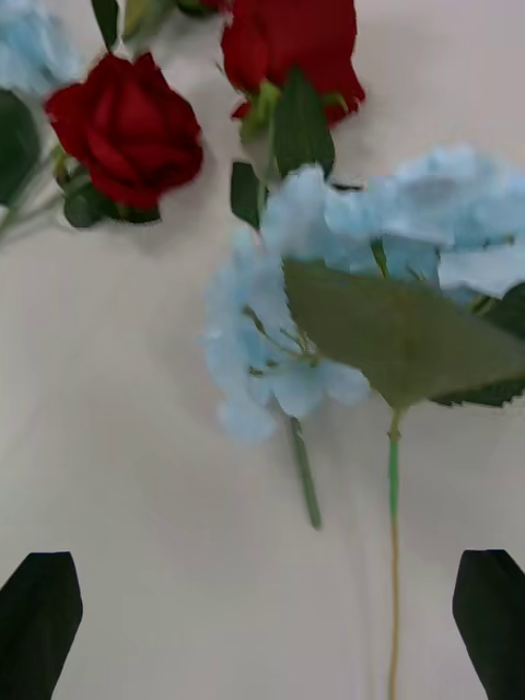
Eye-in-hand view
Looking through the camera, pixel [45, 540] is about 30.1 centimetres away.
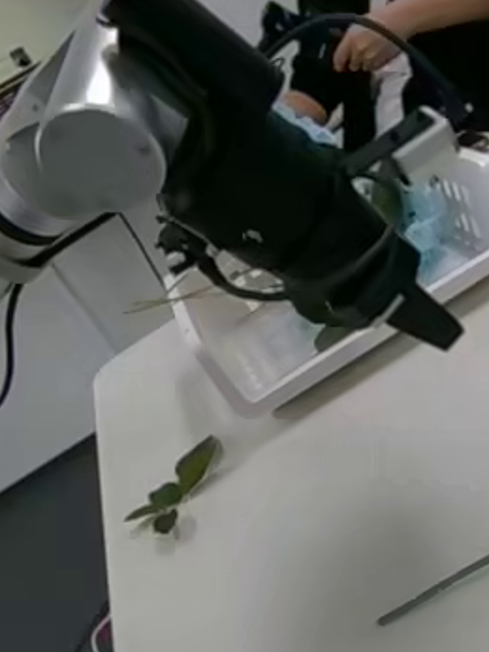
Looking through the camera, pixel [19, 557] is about 238.0 centimetres away.
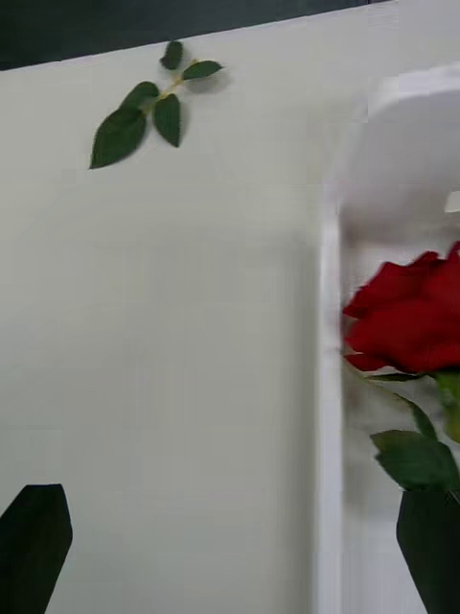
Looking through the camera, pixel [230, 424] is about 28.0 centimetres away.
